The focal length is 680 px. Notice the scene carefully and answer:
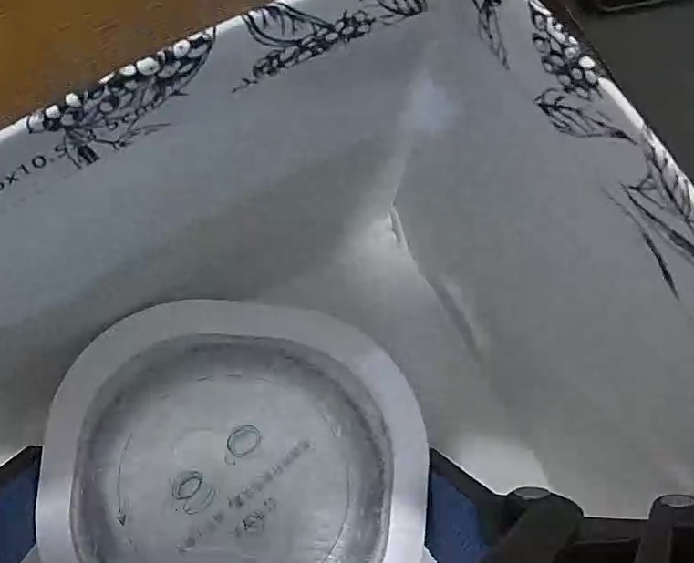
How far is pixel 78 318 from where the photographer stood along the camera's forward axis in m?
0.115

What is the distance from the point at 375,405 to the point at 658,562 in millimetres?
63

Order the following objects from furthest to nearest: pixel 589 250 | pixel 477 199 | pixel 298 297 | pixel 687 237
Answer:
pixel 298 297, pixel 477 199, pixel 589 250, pixel 687 237

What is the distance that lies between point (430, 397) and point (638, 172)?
0.087 m

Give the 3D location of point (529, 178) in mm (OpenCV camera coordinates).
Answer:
(29, -16, 105)

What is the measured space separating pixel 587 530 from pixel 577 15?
17.9cm

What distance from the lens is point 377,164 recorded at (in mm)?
129

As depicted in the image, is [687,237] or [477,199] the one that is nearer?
[687,237]

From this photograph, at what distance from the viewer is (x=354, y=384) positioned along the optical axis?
0.127 m

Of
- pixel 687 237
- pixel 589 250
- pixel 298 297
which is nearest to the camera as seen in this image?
pixel 687 237

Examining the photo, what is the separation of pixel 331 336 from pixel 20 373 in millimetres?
60

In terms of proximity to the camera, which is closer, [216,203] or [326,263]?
[216,203]

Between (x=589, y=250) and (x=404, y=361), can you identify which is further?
(x=404, y=361)

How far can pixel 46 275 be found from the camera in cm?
10.0

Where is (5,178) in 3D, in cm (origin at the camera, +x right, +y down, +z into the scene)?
(-4.2, -1.3, 7.6)

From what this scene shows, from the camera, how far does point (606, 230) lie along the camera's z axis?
9.4 centimetres

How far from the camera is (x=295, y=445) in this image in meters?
0.124

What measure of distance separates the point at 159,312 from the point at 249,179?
32 mm

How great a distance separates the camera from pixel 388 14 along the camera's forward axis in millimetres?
92

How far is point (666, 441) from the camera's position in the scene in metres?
0.101

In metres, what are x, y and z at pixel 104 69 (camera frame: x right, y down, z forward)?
(-0.072, -0.065, 0.190)

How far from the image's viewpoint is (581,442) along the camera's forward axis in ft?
0.424
